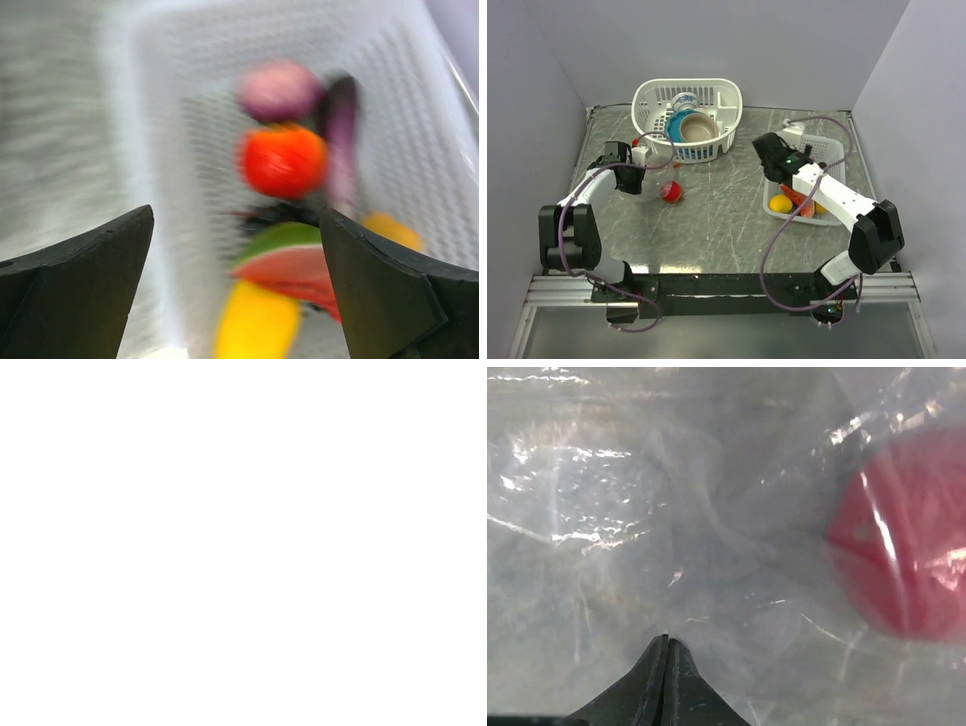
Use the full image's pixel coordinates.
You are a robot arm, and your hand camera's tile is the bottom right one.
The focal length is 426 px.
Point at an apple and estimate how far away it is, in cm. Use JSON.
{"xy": [945, 536], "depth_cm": 14.7}
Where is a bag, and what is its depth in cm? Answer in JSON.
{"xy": [592, 497], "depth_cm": 17.7}
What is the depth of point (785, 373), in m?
0.16
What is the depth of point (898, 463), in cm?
15.5
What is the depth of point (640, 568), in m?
0.19
